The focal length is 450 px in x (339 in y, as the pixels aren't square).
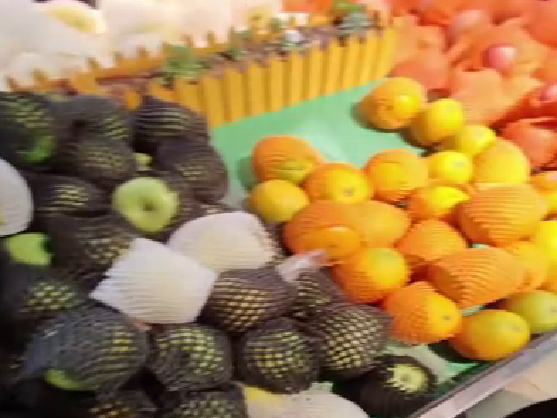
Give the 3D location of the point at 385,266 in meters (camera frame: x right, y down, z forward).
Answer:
(0.127, 0.088, 0.530)

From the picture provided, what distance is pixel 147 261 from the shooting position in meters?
0.427

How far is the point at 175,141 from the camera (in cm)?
61.8

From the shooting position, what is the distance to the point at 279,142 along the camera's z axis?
25.96 inches

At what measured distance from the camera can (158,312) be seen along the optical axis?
0.408m

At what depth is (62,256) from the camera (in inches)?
17.99

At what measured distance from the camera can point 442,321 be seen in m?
0.471

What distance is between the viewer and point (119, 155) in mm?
591

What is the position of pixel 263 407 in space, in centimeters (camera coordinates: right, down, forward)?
(-1.8, 25.2, 39.0)

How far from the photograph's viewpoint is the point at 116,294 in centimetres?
40.4

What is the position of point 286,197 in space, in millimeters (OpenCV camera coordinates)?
(12, -15, 621)

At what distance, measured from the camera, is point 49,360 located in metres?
0.287

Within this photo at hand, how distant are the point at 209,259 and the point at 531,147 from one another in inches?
23.75
